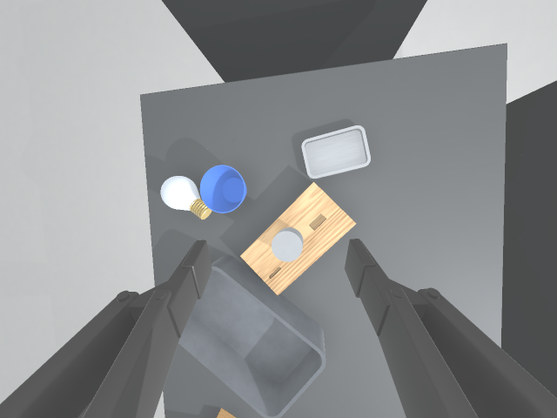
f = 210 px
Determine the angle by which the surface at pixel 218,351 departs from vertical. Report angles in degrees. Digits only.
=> 0
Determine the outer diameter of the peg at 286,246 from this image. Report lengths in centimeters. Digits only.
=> 4.3
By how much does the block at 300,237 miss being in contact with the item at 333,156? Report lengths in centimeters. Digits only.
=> 0.6
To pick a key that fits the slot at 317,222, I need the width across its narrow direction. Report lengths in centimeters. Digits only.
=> 1.2
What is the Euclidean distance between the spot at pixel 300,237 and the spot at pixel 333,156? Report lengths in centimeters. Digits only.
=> 13.7
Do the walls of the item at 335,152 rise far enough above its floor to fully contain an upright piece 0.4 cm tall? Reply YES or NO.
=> YES
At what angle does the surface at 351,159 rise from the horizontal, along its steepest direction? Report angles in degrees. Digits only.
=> 0
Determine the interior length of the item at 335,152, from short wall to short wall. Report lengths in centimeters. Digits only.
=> 8.6
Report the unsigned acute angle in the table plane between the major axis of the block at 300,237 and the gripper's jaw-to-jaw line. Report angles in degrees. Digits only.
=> 45
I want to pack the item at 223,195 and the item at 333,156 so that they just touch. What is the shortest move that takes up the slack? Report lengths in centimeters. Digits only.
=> 9.7
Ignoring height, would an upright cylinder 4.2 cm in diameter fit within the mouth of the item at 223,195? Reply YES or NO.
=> YES
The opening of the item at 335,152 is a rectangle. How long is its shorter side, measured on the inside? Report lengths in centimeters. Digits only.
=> 5.3
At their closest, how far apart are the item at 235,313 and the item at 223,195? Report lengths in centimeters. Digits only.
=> 8.0
